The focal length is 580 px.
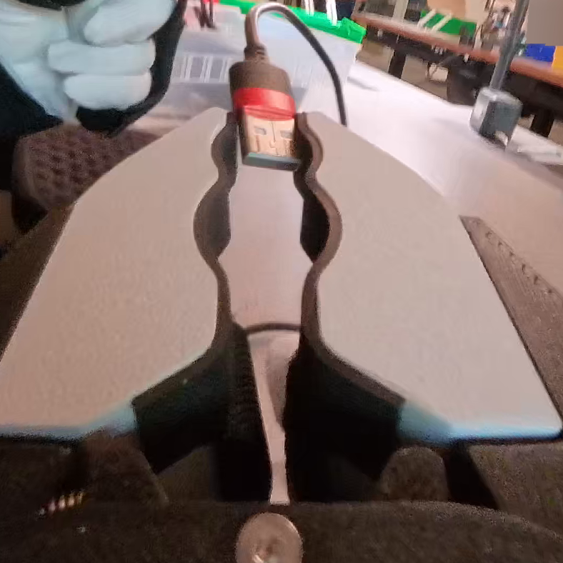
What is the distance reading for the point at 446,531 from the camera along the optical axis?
58 millimetres

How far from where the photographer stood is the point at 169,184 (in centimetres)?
9.9

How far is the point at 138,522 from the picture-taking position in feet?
0.189

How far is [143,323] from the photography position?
7.8cm

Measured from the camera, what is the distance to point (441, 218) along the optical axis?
95 mm

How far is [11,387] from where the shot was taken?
0.234 feet

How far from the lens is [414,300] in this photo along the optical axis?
82 millimetres

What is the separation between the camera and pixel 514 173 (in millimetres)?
680

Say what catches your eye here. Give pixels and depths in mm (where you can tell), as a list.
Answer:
- usb cable [264, 103]
- glove [94, 41]: 249 mm
